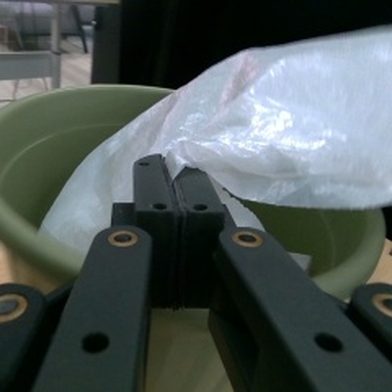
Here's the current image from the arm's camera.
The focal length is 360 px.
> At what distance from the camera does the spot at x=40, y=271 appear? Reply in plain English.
Approximately 5 inches.
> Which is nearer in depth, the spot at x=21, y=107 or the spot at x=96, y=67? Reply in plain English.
Going with the spot at x=21, y=107.
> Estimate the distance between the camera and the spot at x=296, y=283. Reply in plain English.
Estimated at 3 inches.
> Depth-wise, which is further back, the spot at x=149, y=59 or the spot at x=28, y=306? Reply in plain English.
My answer is the spot at x=149, y=59.
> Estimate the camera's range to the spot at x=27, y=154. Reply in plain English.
I'd say 9 inches.
